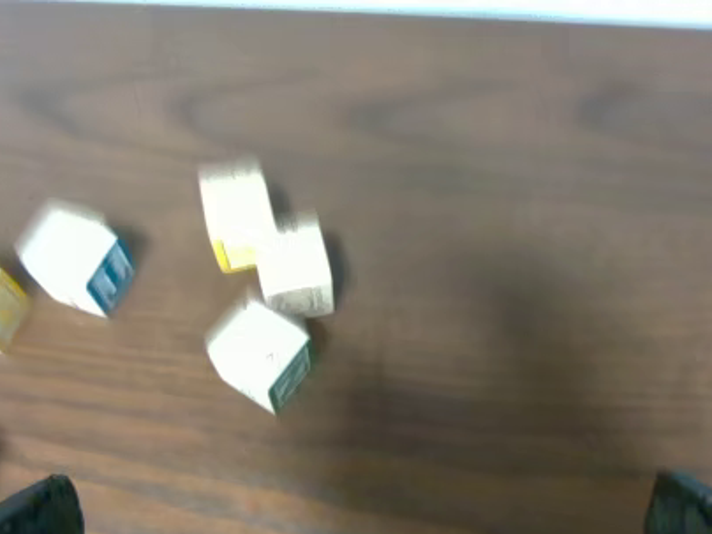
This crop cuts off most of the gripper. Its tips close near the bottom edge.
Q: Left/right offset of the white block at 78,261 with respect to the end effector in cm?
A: 12.1 left
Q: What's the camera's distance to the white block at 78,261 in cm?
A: 24.9
